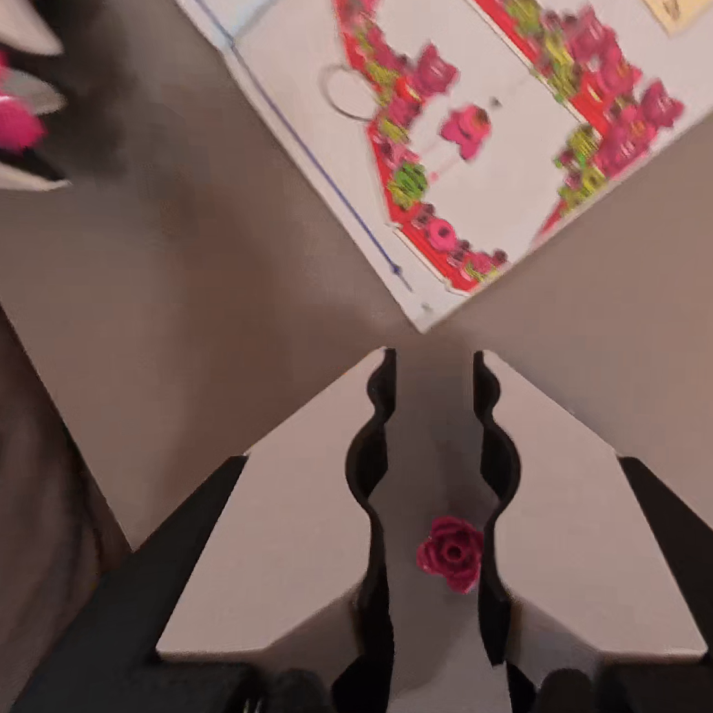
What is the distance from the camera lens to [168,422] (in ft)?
0.690

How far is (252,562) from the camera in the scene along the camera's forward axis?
7.6 cm

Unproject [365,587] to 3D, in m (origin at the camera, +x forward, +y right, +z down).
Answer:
(0.070, 0.002, 0.032)

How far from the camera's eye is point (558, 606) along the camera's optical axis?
62mm

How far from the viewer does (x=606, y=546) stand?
0.070m

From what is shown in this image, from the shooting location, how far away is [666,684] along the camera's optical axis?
5.2 cm

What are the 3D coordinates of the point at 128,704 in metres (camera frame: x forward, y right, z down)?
(0.060, -0.025, 0.040)

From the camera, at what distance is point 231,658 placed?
0.208 feet

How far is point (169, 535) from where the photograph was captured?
8.3 centimetres

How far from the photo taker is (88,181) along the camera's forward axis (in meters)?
0.228

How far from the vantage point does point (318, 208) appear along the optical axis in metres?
0.190

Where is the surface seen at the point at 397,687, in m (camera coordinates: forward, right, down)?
(0.170, 0.015, 0.115)
